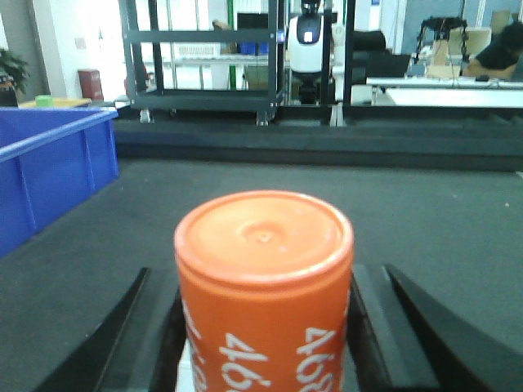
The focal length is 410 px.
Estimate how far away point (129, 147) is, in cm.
115.8
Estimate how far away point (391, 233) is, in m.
0.72
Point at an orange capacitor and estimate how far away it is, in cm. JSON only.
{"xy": [263, 286], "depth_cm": 8.1}
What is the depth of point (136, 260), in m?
0.65
